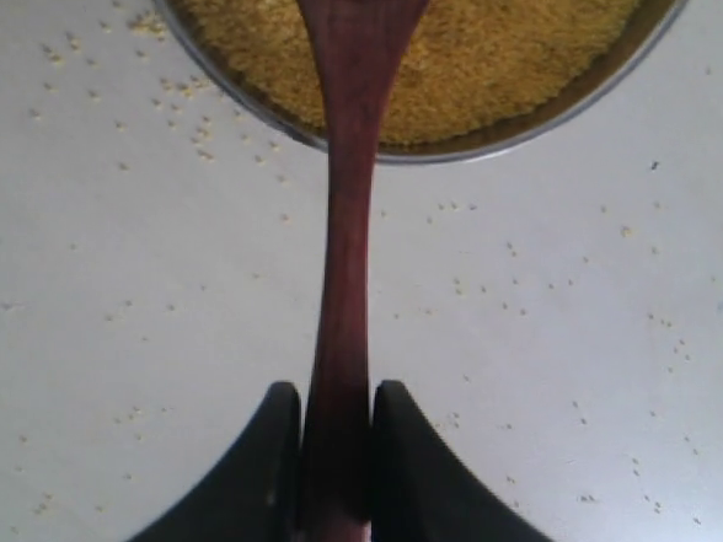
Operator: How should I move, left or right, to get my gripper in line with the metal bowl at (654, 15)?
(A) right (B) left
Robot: (A) right
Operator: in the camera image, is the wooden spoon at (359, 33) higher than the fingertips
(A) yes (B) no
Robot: (A) yes
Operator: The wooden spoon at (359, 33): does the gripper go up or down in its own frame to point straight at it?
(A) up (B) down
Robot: (A) up
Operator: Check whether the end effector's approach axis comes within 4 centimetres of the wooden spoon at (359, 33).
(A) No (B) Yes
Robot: (A) No
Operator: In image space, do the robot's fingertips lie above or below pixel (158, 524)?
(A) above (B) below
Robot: (A) above
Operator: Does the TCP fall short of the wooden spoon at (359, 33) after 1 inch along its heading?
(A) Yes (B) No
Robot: (B) No
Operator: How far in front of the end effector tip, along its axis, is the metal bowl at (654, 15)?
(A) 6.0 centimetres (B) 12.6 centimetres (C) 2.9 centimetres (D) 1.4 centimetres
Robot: (A) 6.0 centimetres
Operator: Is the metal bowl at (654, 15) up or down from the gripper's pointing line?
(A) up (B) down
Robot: (A) up
